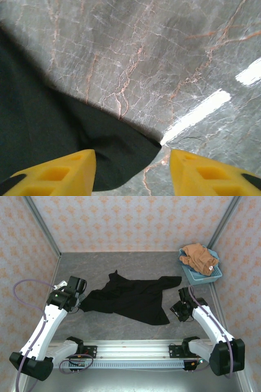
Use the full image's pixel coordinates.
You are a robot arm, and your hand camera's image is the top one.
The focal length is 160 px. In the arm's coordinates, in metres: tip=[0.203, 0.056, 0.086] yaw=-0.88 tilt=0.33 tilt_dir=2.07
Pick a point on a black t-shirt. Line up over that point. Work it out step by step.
Black t-shirt: pixel (36, 130)
Going straight down, the gripper lands at: (156, 105)
Gap right in the picture: about -0.148 m
Gap up in the picture: about -0.050 m
Picture right, in the arm's axes = (cos(yaw), sin(yaw)) = (cos(-0.88), sin(-0.88)) = (0.637, -0.771)
Picture up, in the arm's axes = (-sin(yaw), cos(yaw)) = (0.771, 0.637)
Move = gap right * picture right + gap up * picture up = -0.148 * (0.637, -0.771) + (-0.050) * (0.771, 0.637) = (-0.133, 0.082) m
New position = tip + move = (0.203, 0.056) + (-0.133, 0.082) = (0.070, 0.138) m
Length of the move = sqrt((-0.133)^2 + 0.082^2) = 0.156 m
Lined up already (within 0.02 m)? 0.156 >= 0.02, so no
